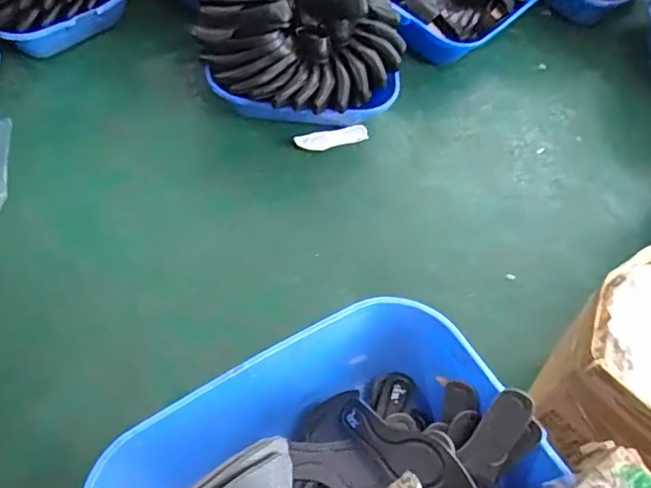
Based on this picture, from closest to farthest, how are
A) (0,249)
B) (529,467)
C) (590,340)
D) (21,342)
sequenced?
(529,467)
(590,340)
(21,342)
(0,249)

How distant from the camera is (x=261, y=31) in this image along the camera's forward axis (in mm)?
1571

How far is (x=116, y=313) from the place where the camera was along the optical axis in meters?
1.55

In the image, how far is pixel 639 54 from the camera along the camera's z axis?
1.92 meters

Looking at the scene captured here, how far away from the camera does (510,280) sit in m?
1.57

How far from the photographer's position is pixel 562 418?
3.652 feet

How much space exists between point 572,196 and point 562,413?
845 mm

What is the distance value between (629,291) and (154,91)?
56.51 inches

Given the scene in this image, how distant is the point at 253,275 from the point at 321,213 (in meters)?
0.27

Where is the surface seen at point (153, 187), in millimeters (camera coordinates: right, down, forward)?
(-533, -172, 1722)

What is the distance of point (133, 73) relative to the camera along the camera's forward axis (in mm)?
1802

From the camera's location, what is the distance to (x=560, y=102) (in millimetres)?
1958

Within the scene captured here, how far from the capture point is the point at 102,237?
5.519 feet

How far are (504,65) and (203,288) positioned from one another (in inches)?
48.68

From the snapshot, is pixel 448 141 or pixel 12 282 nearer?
pixel 12 282

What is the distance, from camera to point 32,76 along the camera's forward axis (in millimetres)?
1770

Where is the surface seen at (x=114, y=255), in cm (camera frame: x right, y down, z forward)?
(-63.2, 3.6, 165.4)

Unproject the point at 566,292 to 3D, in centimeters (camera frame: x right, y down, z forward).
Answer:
(65.2, 13.6, 155.9)

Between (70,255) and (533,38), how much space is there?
166.4 cm

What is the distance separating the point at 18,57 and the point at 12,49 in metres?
0.03

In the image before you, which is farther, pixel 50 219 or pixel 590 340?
pixel 50 219

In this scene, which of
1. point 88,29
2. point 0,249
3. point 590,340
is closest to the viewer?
point 590,340
